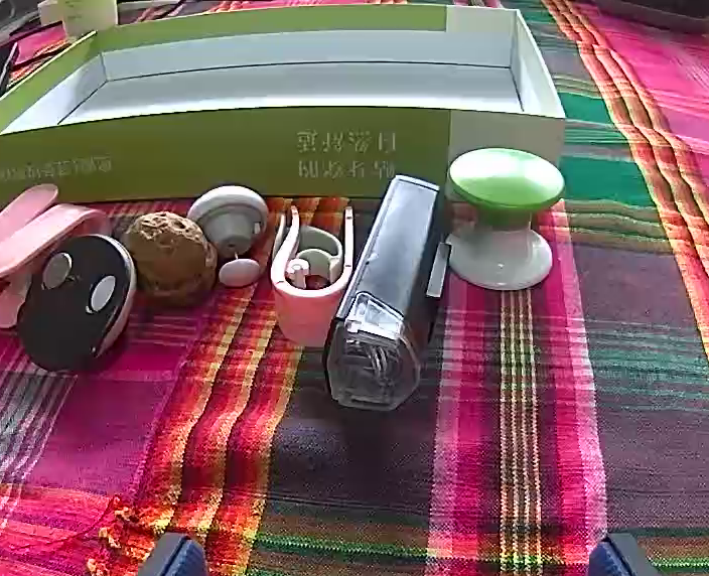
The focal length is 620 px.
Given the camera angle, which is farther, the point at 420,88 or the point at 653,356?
the point at 420,88

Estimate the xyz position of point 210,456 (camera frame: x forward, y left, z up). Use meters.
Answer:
(0.137, 0.034, -0.038)

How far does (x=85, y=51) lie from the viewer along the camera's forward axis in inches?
12.51

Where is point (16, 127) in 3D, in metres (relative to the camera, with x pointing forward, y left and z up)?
(0.265, 0.164, 0.084)

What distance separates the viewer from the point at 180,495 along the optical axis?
0.429ft

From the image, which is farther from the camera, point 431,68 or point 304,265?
point 431,68

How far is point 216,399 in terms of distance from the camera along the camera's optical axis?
15.2 cm

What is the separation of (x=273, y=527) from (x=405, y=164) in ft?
0.423

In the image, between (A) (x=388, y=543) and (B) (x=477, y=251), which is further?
(B) (x=477, y=251)

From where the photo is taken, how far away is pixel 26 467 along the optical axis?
0.138 m

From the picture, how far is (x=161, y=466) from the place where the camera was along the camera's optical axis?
13.6 cm

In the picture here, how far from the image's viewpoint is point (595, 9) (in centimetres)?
46.5

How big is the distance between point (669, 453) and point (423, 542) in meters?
0.064

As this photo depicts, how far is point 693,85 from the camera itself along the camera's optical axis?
0.326 metres

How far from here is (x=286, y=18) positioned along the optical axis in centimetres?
31.6

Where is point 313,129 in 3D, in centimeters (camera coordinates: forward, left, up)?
(20.2, 1.4, 5.3)

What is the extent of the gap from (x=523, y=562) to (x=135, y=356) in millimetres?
115

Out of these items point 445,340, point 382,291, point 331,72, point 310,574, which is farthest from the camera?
point 331,72

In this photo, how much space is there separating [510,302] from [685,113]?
0.198 metres

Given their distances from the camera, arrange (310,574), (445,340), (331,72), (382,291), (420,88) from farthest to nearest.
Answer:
(331,72) → (420,88) → (445,340) → (382,291) → (310,574)

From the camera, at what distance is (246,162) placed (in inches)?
8.42

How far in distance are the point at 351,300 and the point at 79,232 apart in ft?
0.349

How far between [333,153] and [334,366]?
0.306ft
